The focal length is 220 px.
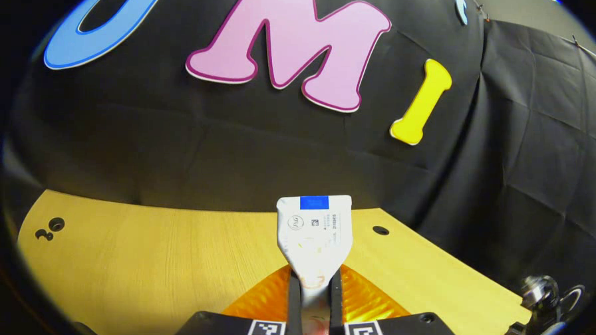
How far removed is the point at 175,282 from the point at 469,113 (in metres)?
1.09

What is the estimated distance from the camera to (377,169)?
56.4 centimetres

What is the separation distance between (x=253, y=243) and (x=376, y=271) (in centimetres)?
26.6

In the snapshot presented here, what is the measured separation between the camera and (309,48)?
1.090ft

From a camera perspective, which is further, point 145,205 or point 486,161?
point 486,161

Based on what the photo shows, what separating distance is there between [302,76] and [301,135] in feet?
0.45

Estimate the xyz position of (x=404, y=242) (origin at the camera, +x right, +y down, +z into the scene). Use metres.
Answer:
(0.300, 0.247, 0.521)

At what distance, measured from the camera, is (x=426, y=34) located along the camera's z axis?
389 mm

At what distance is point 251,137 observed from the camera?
1.302ft

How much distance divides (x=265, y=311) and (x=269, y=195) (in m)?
0.41

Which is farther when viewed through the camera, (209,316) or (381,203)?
(381,203)

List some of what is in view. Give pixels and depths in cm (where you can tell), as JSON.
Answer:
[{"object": "white toothpaste tube", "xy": [313, 238], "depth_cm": 11.4}, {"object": "wooden desktop", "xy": [146, 268]}, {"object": "black cloth wall", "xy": [226, 141], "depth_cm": 38.2}, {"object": "metal fitting", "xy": [538, 292]}]

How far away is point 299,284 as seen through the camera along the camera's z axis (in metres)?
0.10

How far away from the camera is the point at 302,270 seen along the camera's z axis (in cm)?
10.8

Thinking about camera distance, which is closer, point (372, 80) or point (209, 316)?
point (209, 316)

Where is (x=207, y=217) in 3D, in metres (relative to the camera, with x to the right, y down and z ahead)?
(-0.203, 0.122, 0.431)

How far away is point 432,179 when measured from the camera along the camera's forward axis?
28.08 inches

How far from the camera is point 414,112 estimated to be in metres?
0.52
